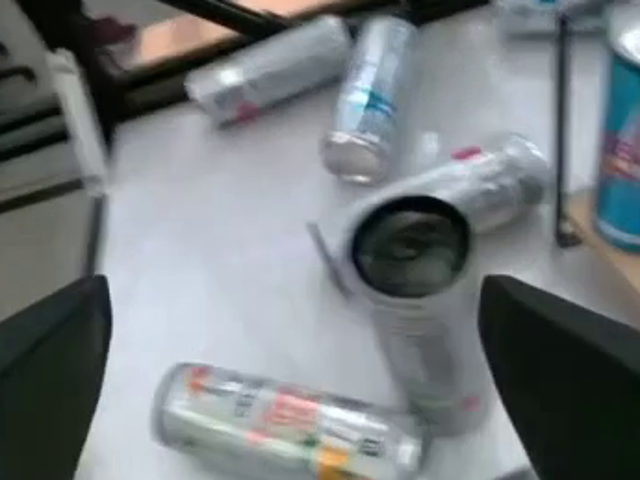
I need the actual distance from the fallen can at (290, 423) to the upright can at (422, 295), not the on-screen one. (in inches) Round it.
5 inches
I need the actual distance from the point at (195, 345) to the point at (327, 145), not the on-screen one. (in inches) Round it.
7 inches
I need the actual distance from the point at (177, 50) to the point at (260, 23), not the on-screen one. (in inches) Round it.
6 inches
I need the actual distance from the point at (188, 6) to the point at (533, 227), not the on-screen one. (in inches) Round it.
14 inches
Need the camera-distance difference: the point at (177, 50) minus the point at (327, 145). (in inches) Round it.
8 inches
